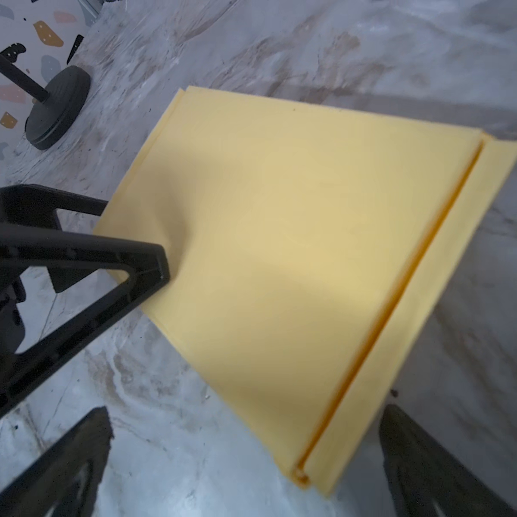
the box seen at column 284, row 246 horizontal side vs hand = right
distance camera to the box seen at column 284, row 246 = 10.0 centimeters
Cam view up-or-down from the gripper axis for the box seen at column 284, row 246 = up
